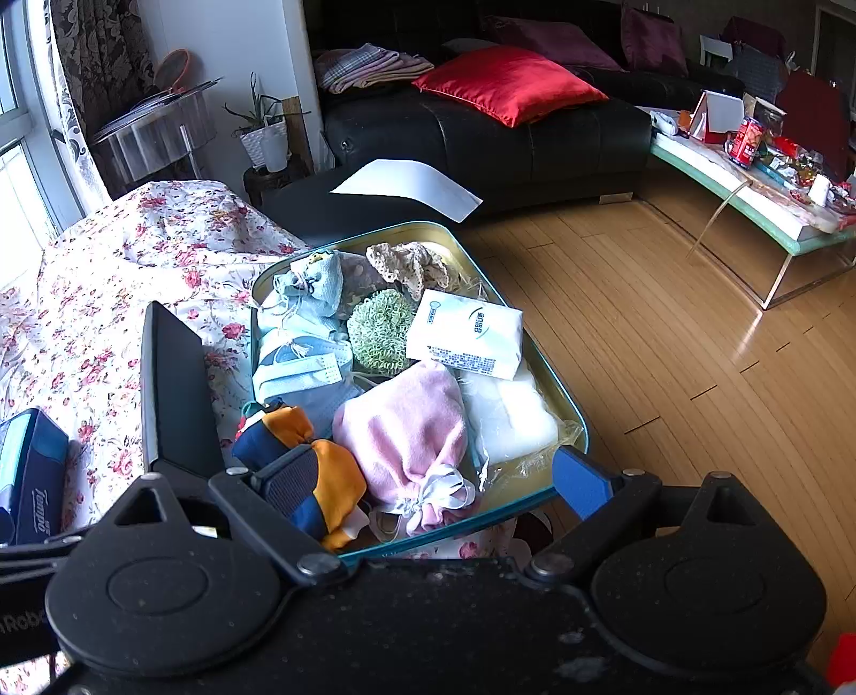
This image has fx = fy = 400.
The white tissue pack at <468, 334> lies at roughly 10.0 inches from the camera.
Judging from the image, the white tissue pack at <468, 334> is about 2.8 inches long.
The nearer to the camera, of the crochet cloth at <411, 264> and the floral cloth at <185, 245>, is the crochet cloth.
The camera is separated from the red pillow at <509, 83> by 33.8 inches.
